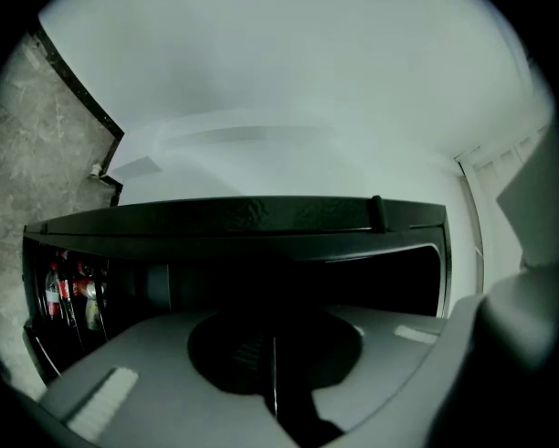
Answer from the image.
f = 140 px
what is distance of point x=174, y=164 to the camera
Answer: about 17.9 inches
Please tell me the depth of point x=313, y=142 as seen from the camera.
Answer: about 20.7 inches
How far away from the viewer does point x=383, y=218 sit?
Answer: about 2.7 inches
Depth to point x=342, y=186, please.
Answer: about 20.0 inches
